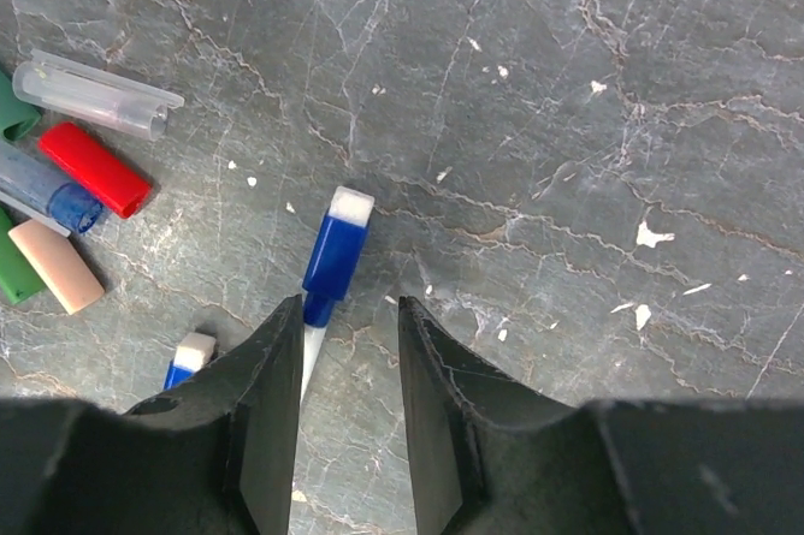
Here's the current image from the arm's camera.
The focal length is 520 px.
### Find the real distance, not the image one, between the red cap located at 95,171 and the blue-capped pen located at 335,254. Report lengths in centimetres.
roughly 7.2cm

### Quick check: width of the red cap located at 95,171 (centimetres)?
roughly 1.3cm

